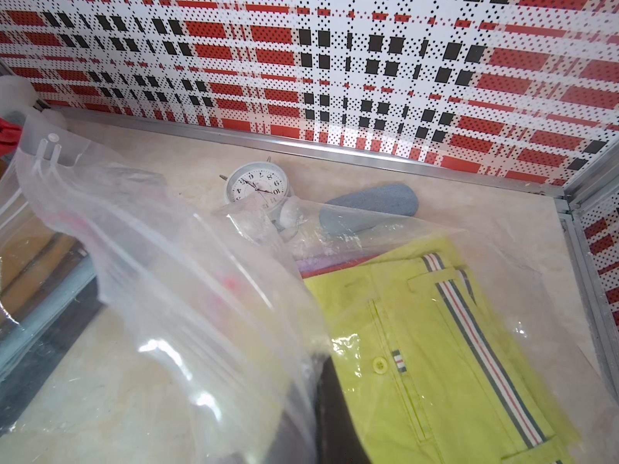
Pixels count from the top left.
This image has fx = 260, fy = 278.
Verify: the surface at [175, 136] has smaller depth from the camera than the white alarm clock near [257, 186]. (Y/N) N
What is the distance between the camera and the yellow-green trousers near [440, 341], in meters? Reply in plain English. From where the picture was taken, the yellow-green trousers near [440, 341] is about 0.281 meters away.
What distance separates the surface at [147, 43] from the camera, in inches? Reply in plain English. The camera is separated from the surface at [147, 43] by 18.2 inches.
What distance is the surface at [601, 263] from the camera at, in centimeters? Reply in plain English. The surface at [601, 263] sits 41.5 centimeters from the camera.
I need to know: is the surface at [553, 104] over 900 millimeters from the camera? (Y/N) N
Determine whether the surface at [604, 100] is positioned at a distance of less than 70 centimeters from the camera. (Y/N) Y
